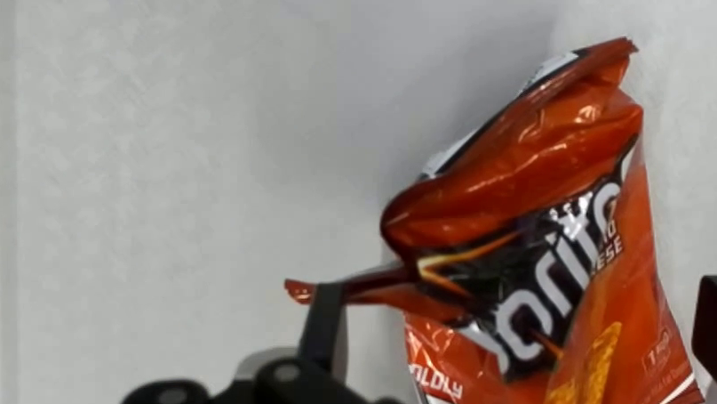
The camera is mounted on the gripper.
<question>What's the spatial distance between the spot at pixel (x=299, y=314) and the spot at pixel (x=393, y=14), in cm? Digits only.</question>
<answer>10.9</answer>
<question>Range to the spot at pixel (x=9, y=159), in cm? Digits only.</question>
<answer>22.6</answer>
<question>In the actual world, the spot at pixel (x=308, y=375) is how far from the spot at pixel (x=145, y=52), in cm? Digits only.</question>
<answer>14.1</answer>
